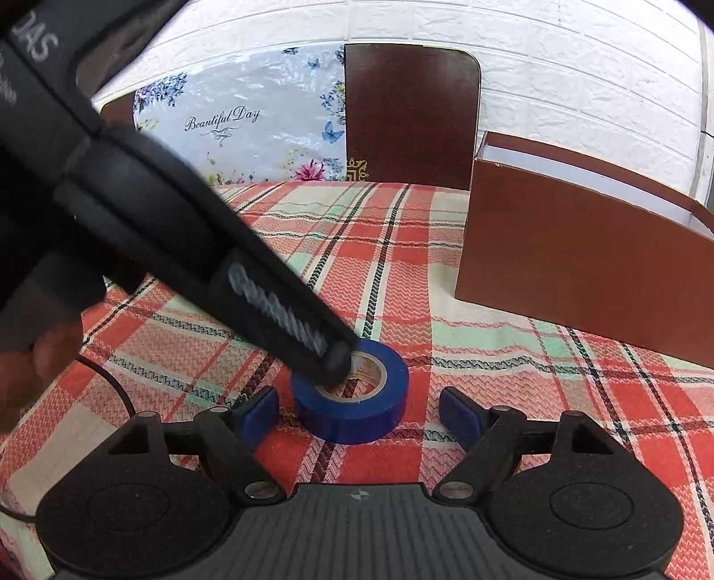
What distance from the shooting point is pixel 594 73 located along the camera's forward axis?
33.7cm

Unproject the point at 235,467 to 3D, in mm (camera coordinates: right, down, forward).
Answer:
(-27, 34, 63)

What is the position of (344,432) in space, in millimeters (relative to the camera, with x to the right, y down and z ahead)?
(-7, 49, 128)

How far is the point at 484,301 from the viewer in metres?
0.222

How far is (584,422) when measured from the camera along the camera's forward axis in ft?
0.246

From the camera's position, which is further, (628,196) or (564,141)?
(564,141)

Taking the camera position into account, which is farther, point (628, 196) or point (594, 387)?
point (628, 196)

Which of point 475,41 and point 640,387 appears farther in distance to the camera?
point 475,41

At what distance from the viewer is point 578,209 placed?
0.515 ft

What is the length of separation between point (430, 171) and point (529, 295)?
1.169ft

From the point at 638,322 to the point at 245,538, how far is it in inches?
9.90

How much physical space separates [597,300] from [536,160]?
19.2 centimetres

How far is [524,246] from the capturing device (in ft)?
0.614

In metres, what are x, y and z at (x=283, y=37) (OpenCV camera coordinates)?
(-0.139, -0.494, 0.428)

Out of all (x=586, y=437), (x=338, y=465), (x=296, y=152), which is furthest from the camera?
(x=296, y=152)

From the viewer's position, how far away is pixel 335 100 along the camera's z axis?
1.518 feet

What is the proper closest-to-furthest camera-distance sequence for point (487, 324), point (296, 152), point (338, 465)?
point (338, 465)
point (487, 324)
point (296, 152)

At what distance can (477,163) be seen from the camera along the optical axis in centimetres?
17.2

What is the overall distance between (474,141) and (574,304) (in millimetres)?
367

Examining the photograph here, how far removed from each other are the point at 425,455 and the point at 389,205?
1.029ft

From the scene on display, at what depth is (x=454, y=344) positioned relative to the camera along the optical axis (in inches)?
7.69

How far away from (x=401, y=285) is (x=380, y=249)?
0.061m

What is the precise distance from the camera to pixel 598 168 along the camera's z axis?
0.261 meters
